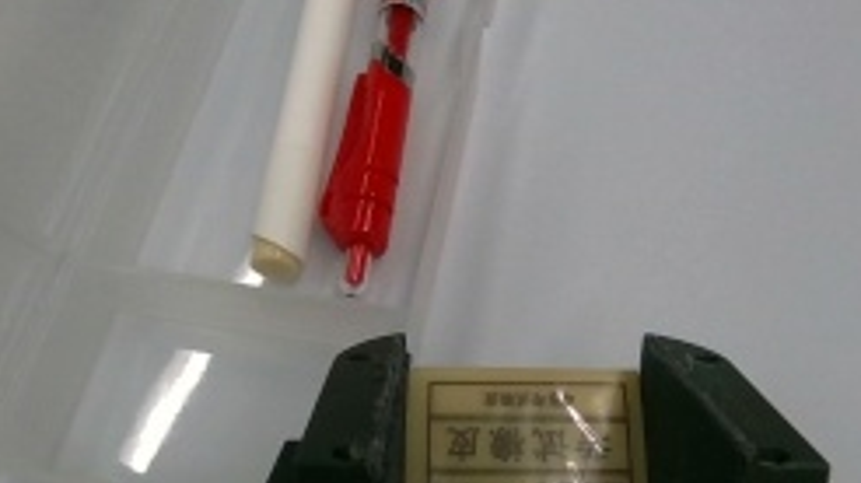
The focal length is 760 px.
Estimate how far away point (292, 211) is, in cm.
16.5
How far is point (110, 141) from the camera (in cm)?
18.6
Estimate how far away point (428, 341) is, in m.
0.164
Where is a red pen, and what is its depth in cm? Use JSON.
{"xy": [358, 201], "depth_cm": 16.7}
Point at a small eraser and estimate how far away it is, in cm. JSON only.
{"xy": [523, 435], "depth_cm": 9.6}
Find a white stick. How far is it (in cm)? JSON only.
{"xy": [292, 180], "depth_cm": 16.8}
